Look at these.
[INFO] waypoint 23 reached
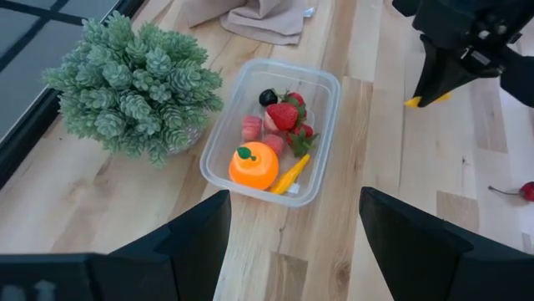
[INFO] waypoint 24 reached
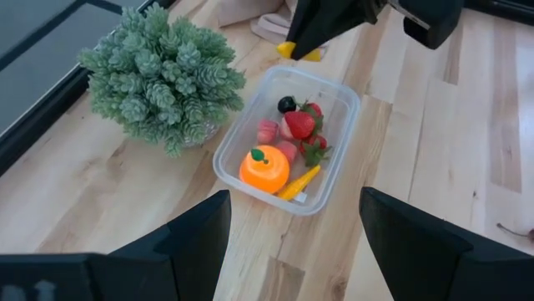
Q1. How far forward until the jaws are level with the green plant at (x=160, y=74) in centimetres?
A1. 15cm

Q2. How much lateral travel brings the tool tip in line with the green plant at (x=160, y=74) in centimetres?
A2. Left by 11cm

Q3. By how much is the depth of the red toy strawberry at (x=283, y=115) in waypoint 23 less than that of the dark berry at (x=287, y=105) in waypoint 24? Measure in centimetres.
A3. 5cm

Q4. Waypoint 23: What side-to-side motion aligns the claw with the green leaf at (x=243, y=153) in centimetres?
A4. Left by 4cm

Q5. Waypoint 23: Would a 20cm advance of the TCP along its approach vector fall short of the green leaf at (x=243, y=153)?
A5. No

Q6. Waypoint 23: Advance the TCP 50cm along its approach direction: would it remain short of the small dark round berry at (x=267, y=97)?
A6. No

